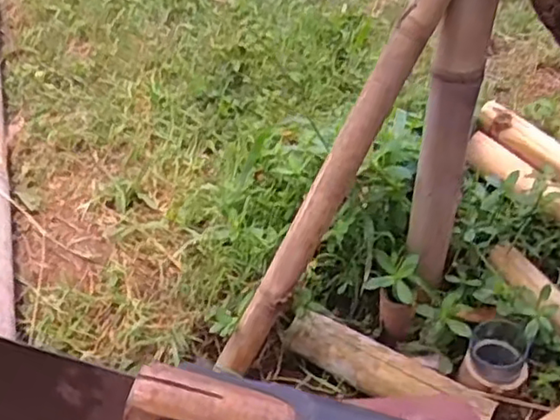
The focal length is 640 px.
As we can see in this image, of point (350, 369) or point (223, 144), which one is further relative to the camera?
point (223, 144)

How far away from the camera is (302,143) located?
2.982ft

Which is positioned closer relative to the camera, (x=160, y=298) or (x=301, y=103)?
(x=160, y=298)

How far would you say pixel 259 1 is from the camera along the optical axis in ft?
4.52

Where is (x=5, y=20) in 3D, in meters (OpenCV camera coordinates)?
(-0.563, -0.389, 1.377)

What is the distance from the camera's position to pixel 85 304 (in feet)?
2.85

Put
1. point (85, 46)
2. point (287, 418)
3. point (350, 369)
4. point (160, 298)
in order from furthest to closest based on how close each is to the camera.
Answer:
1. point (85, 46)
2. point (160, 298)
3. point (350, 369)
4. point (287, 418)

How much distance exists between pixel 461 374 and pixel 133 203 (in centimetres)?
52.3

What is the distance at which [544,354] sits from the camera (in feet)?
2.63

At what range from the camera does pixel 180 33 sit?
4.204 ft

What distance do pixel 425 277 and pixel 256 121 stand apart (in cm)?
40.3

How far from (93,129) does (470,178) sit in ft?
2.01

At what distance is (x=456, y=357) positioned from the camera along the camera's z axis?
0.83 metres

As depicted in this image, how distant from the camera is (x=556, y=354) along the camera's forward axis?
79.7 cm

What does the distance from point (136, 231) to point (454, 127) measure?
472 millimetres

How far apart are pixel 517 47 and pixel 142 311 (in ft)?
2.90

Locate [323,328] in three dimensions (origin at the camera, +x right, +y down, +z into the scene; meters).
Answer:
(0.057, 0.154, 0.827)

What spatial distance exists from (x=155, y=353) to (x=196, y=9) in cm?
80.4

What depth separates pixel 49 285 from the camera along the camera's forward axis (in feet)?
2.88

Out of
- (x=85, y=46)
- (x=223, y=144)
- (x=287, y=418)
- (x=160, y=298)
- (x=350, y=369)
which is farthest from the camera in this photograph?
(x=85, y=46)

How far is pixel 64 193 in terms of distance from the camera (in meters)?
1.01

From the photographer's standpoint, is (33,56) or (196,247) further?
(33,56)

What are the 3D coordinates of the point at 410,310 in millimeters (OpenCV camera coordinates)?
(168, 130, 820)
